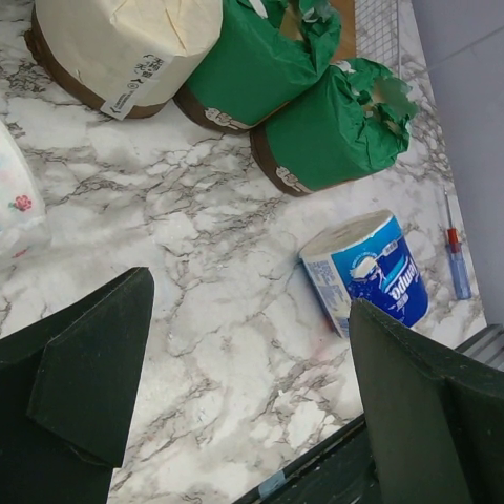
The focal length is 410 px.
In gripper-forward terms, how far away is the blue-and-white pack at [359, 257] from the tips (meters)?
0.174 meters more.
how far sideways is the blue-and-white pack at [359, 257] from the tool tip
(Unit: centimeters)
9.8 centimeters right or so.
